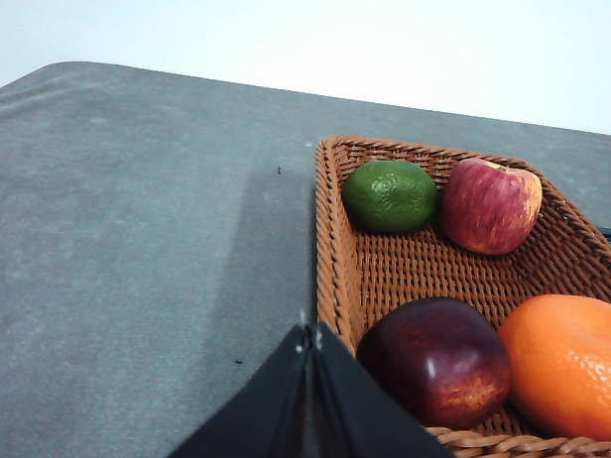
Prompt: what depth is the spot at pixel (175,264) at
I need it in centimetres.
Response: Approximately 32.1 centimetres.

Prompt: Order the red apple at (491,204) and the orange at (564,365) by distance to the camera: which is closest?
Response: The orange.

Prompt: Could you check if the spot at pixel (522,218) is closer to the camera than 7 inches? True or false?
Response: False.

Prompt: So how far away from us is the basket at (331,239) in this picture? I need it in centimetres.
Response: Approximately 26.1 centimetres.

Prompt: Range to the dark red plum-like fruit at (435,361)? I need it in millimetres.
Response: Approximately 188 millimetres.

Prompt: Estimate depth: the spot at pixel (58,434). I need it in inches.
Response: Approximately 8.2 inches.

